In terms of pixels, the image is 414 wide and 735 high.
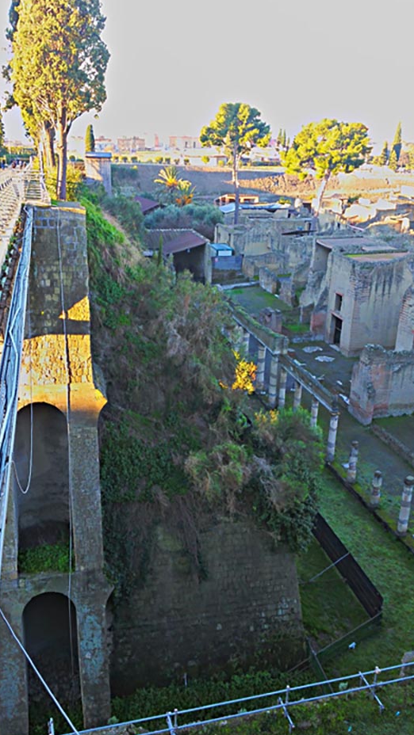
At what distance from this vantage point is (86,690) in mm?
11325

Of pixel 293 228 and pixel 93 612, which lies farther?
pixel 293 228

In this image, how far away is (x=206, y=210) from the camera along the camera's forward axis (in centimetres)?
5031

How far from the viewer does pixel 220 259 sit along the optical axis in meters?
42.4

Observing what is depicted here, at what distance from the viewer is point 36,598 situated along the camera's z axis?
12.2 metres

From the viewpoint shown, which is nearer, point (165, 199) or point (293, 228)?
point (293, 228)

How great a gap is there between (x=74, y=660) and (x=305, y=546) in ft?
18.1

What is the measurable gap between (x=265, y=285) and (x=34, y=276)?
28.5m

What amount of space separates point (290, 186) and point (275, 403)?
194ft

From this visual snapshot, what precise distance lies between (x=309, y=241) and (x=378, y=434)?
73.8 ft

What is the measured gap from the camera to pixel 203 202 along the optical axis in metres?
59.4

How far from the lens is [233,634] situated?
1241 centimetres

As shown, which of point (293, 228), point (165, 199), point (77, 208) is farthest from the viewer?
point (165, 199)

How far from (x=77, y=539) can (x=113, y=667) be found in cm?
297

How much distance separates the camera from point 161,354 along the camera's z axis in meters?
14.2

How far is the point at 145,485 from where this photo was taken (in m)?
12.3

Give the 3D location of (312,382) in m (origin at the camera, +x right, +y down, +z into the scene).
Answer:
(4.23, 0.62, 23.12)

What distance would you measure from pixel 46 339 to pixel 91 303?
10.2ft

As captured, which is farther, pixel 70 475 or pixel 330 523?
pixel 330 523

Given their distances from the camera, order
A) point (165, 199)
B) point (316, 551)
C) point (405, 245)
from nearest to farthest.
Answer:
point (316, 551) → point (405, 245) → point (165, 199)

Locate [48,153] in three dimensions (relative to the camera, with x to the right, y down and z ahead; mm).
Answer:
(-6865, -9307, 25085)

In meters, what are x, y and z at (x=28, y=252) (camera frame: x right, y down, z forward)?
(-2.76, -1.78, 8.90)

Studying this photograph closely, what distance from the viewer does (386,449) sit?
20.1 m
